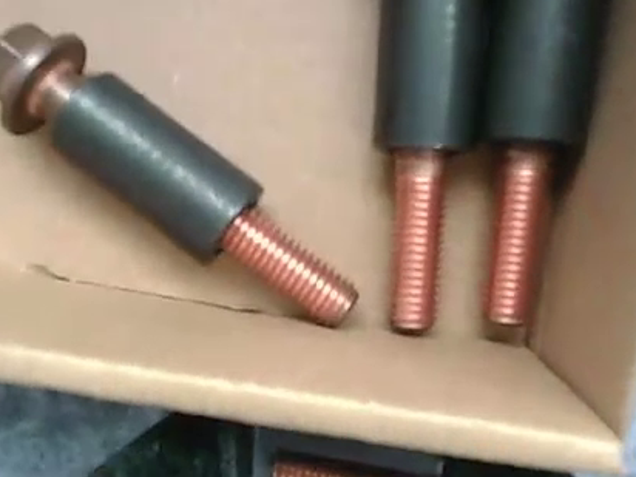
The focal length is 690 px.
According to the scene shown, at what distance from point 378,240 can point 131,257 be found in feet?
0.157

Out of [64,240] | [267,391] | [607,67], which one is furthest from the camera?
[64,240]

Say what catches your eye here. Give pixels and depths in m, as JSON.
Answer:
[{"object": "sleeve", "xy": [153, 165], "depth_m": 0.117}]

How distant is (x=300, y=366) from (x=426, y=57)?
0.054 meters

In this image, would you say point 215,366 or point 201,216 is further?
point 201,216

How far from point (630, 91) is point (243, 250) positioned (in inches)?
2.55

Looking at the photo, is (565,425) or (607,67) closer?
(565,425)

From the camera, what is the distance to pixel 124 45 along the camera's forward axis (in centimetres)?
13.4

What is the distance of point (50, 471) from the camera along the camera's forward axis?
0.139 metres

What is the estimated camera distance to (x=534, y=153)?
4.64 inches

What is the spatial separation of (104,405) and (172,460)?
0.042 meters

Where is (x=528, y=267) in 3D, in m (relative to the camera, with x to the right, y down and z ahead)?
(0.036, 0.005, 0.121)

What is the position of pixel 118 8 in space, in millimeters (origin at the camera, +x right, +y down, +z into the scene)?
(-38, -43, 134)

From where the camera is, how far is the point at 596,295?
9.9 cm

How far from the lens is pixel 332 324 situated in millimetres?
125

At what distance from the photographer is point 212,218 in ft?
0.383

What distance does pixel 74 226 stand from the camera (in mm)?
135

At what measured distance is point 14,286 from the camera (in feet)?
0.392
